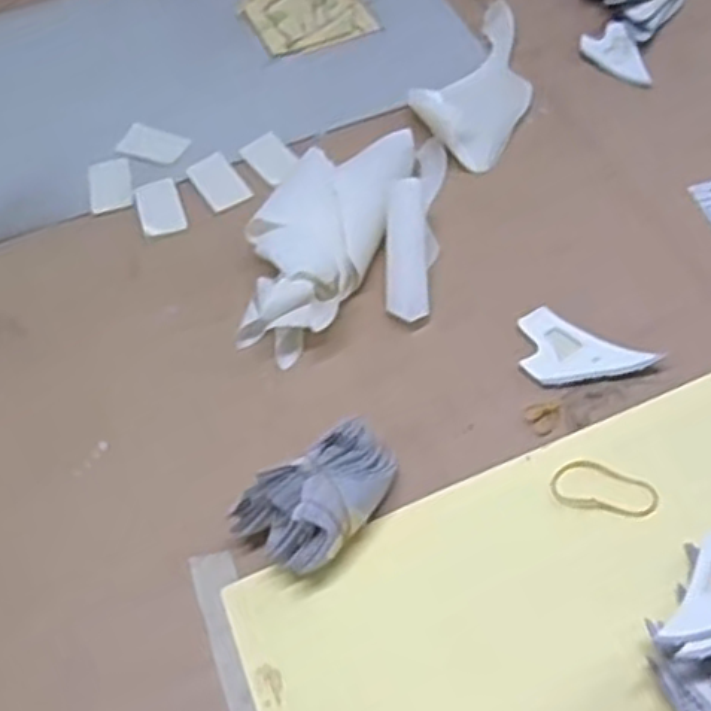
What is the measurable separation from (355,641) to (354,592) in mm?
26

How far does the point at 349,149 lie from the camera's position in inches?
26.78

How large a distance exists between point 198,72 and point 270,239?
0.766ft

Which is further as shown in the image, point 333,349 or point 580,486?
point 333,349

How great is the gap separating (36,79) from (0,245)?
0.170 metres

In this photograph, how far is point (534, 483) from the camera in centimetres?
52.3

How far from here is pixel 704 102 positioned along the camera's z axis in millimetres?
703

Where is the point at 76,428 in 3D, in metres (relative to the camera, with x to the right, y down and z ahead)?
(-0.170, 0.045, 0.589)

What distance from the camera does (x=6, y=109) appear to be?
0.758 m

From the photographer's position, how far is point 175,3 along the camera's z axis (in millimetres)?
818

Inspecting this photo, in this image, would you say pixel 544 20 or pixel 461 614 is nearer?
pixel 461 614

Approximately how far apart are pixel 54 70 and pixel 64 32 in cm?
4.6

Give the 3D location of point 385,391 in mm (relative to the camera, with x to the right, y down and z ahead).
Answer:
(19, 22, 572)

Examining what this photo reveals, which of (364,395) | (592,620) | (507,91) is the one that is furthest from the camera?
(507,91)

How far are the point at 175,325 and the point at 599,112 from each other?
1.153 ft

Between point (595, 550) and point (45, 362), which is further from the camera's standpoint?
point (45, 362)

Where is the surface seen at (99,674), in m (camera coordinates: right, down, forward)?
(-0.133, 0.167, 0.502)

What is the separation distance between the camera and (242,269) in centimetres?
64.8

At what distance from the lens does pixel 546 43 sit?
0.748 metres

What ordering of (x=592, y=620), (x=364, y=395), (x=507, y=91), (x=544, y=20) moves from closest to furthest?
(x=592, y=620) < (x=364, y=395) < (x=507, y=91) < (x=544, y=20)

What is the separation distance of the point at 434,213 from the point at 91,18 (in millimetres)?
371

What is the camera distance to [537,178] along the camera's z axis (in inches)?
26.10

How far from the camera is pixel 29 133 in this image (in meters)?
0.746
